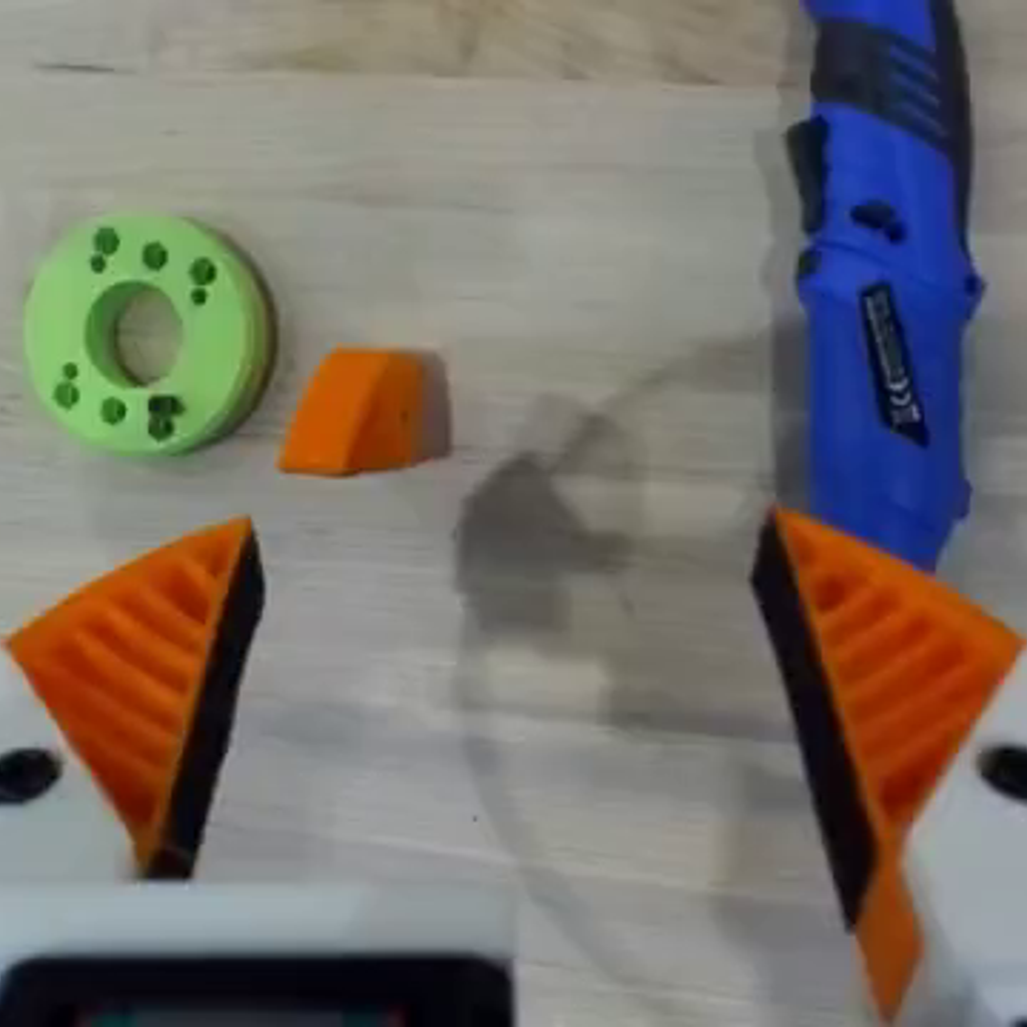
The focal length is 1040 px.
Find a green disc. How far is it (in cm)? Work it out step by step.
Location: (126, 255)
Opposite edges: (27, 333), (269, 333)
Size in the image = 269 - 27 = 242 px
Actual size ≈ 8.9 cm
Distance from the camera = focal length · actual size / size in the image = 1040 · 8.9 / 242 = 38.2 cm
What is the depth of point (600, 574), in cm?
37.0
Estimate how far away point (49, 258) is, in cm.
37.4
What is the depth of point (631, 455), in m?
0.365
